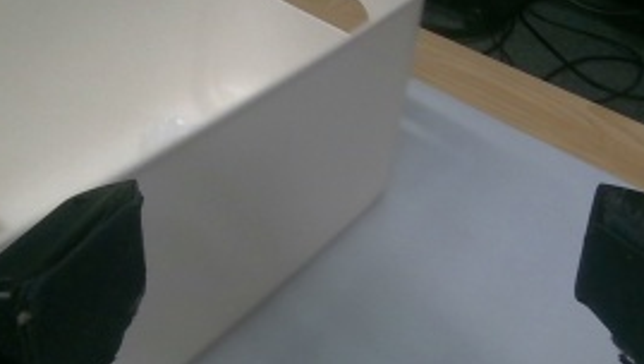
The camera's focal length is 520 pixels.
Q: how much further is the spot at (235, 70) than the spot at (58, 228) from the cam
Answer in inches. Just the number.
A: 12
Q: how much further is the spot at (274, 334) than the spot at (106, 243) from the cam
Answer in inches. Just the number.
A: 8
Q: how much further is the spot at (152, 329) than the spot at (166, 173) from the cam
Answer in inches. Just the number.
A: 2
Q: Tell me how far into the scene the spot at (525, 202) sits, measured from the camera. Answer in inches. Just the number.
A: 13
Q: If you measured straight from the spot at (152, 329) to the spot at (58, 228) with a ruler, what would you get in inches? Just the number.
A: 6
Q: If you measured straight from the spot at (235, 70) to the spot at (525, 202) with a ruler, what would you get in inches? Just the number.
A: 9
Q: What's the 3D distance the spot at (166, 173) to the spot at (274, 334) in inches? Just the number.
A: 6
